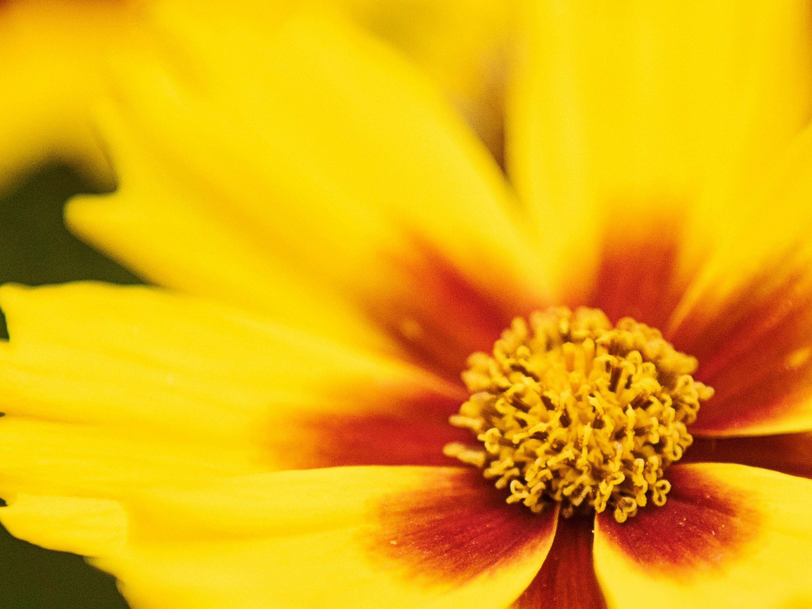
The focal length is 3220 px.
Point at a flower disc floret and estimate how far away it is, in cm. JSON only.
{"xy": [579, 413], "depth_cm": 12.2}
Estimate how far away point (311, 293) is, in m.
0.123
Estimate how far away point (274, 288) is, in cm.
12.3
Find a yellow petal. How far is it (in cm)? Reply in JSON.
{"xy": [327, 570], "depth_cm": 11.2}
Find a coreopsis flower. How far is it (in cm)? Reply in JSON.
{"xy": [584, 378], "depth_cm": 12.3}
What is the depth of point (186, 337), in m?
0.118
